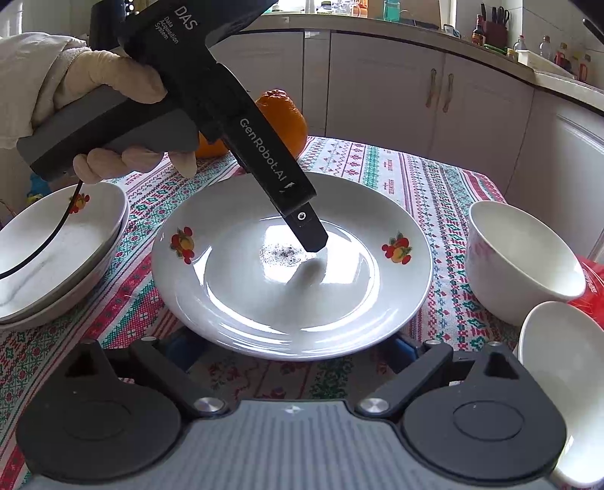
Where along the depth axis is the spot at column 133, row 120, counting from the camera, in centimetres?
13 centimetres.

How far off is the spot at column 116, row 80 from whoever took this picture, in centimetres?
11 centimetres.

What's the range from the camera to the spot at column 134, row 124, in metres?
0.14 metres.

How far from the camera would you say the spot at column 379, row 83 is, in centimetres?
77 centimetres.

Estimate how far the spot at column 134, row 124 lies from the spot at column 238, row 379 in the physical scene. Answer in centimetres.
16 centimetres.

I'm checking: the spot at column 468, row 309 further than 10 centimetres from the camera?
Yes.

